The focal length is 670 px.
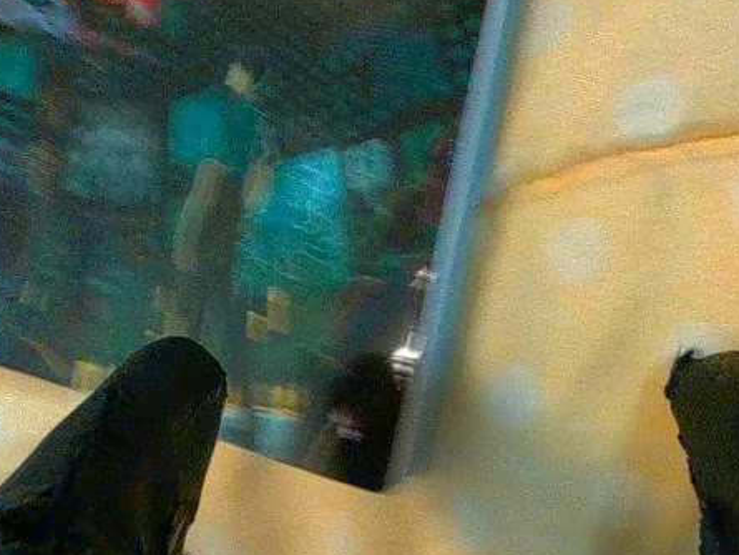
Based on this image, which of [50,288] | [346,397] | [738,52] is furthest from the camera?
[50,288]

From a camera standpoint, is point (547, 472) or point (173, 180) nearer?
point (547, 472)

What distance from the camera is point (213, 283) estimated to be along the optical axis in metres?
0.138

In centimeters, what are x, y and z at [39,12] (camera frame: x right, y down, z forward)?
(-7.7, -6.1, 16.3)

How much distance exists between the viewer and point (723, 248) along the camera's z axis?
0.104 metres

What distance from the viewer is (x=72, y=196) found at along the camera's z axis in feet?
0.507

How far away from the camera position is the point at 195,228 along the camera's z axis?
0.140 metres

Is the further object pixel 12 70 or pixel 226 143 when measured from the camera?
pixel 12 70

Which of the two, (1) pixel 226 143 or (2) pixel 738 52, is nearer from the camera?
(2) pixel 738 52

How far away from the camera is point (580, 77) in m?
0.112

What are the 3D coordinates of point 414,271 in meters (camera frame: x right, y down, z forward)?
(0.008, -0.001, 0.119)

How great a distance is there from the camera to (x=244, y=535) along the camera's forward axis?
0.144m

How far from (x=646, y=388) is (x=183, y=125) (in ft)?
0.340

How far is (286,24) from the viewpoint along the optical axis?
0.131 m

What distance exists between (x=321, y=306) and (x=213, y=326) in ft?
0.084

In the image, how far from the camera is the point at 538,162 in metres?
0.114

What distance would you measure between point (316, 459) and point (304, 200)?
4.9 centimetres

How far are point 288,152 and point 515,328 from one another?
5.4 centimetres

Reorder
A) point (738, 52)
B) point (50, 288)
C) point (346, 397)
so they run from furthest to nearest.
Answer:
point (50, 288) → point (346, 397) → point (738, 52)

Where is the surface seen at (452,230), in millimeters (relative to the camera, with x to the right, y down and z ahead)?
(14, -8, 117)

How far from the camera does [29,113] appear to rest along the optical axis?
16.2cm

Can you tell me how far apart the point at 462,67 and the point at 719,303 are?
58 millimetres

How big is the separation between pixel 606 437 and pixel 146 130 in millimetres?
111
